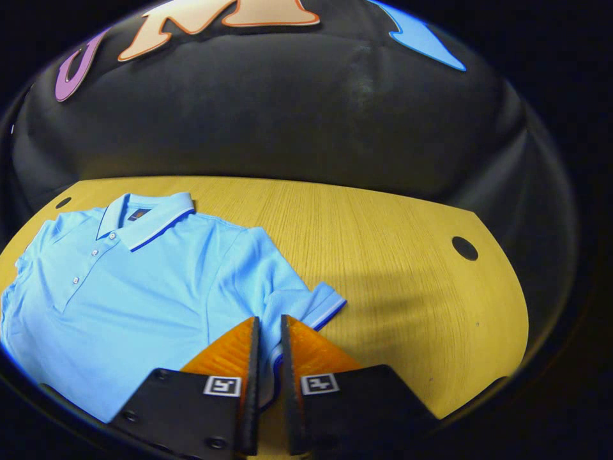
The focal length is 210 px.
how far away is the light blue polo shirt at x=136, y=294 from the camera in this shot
13.0 centimetres
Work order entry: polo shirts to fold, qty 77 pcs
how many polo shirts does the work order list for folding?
77 pcs
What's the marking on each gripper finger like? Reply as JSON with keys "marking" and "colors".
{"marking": "square fiducial-style tag", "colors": ["black", "white"]}
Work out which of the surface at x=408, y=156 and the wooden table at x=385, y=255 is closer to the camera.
the wooden table at x=385, y=255
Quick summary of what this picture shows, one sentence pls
A gripper with orange and black fingers is over a light blue polo shirt laid on a yellowish wood-grain table, with black material and big colored letters behind it.
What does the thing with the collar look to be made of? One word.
Fabric
